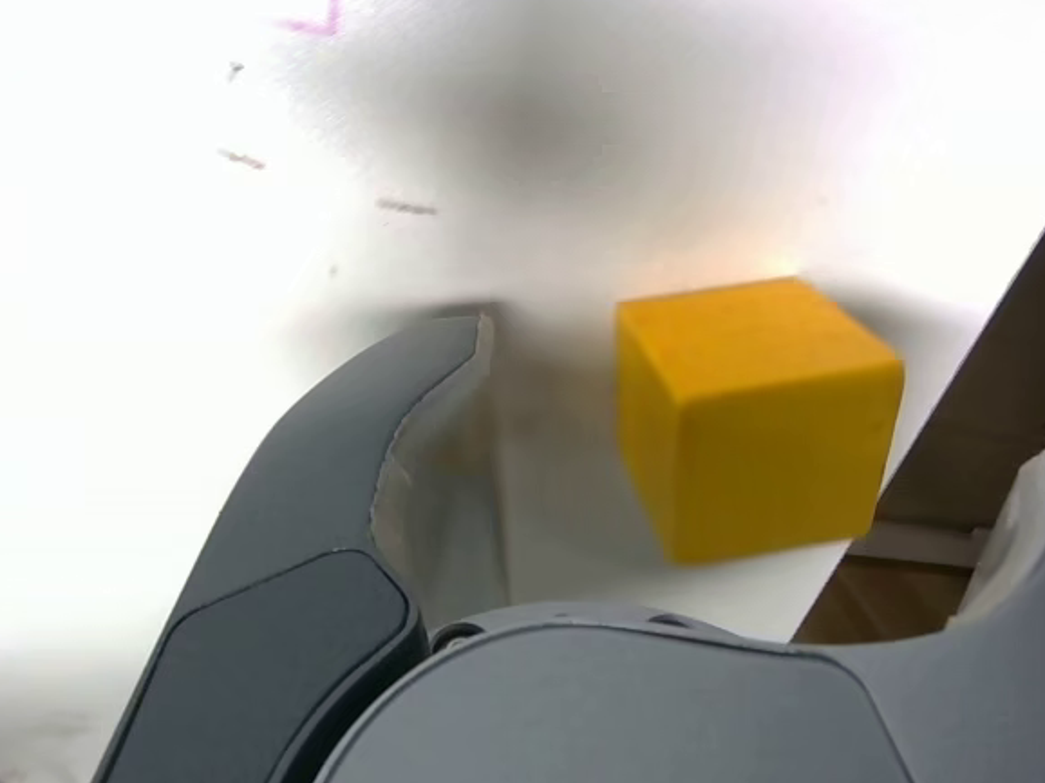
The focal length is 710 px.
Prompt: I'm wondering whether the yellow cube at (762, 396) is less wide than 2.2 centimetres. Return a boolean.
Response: False

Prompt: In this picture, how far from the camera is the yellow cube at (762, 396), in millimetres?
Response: 119

